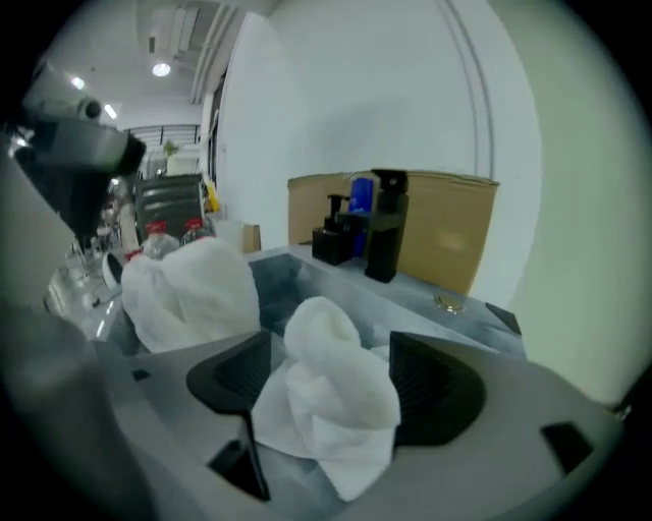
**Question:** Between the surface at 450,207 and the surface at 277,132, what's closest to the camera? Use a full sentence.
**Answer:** Looking at the surface at 450,207 and the surface at 277,132, what sits nearer the lens is the surface at 450,207.

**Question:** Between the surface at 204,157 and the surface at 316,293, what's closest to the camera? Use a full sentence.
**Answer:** Looking at the surface at 204,157 and the surface at 316,293, what sits nearer the lens is the surface at 316,293.

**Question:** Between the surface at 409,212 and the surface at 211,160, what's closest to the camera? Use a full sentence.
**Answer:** Looking at the surface at 409,212 and the surface at 211,160, what sits nearer the lens is the surface at 409,212.

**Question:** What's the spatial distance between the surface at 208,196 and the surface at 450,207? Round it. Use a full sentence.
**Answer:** The 3D distance between the surface at 208,196 and the surface at 450,207 comes to 91 inches.

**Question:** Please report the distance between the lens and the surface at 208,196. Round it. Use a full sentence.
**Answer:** The surface at 208,196 appears at a camera distance of 63 inches.

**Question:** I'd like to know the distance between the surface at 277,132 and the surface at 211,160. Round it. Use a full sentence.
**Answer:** The distance of the surface at 277,132 from the surface at 211,160 is about 165 inches.

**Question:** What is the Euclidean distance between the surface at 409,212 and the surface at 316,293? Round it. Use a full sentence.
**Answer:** Measured in 3D, the distance from the surface at 409,212 to the surface at 316,293 is 10 inches.

